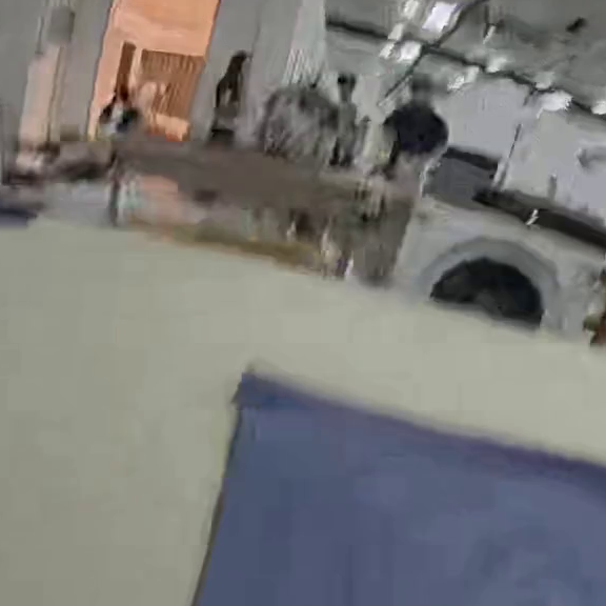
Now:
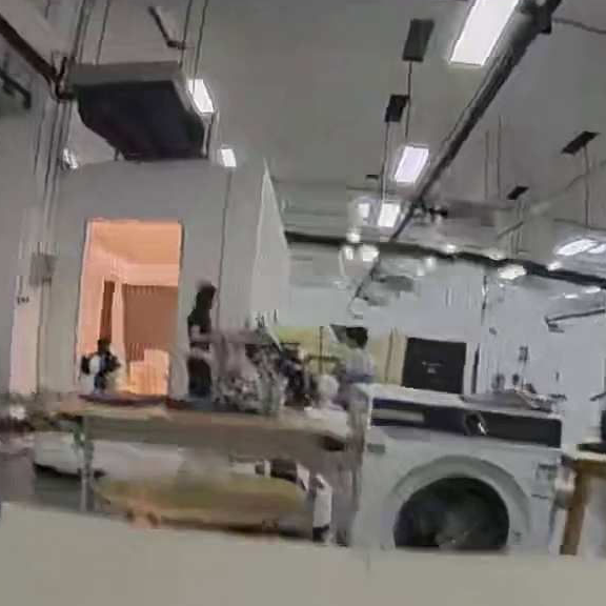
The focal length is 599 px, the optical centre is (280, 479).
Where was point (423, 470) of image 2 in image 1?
[469, 246]
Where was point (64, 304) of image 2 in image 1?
[85, 58]
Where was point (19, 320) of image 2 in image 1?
[34, 73]
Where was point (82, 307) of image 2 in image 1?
[102, 64]
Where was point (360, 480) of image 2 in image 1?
[403, 244]
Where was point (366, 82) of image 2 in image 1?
out of view
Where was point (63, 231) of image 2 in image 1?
out of view
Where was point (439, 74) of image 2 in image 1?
out of view
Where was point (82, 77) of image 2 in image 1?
out of view
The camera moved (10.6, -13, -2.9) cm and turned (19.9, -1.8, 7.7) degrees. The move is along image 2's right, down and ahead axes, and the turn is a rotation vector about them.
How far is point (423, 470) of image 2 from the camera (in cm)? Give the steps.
In image 1: (469, 246)
Lens distortion: too large to triangulate
Depth ~ 166.8 cm
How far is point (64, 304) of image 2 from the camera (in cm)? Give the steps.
In image 1: (85, 58)
Lens distortion: too large to triangulate
Depth ~ 636.9 cm
